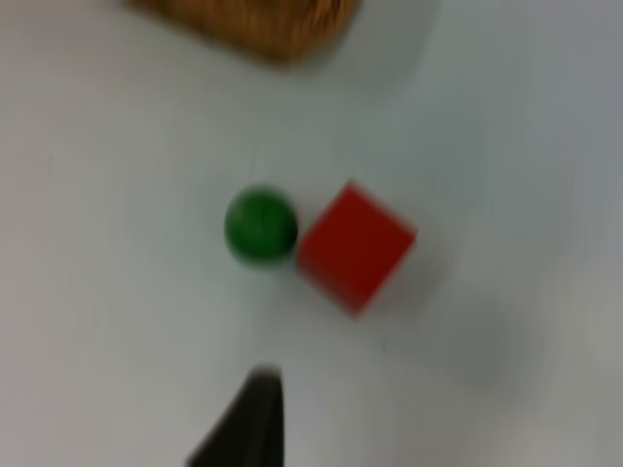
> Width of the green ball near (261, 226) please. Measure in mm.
43
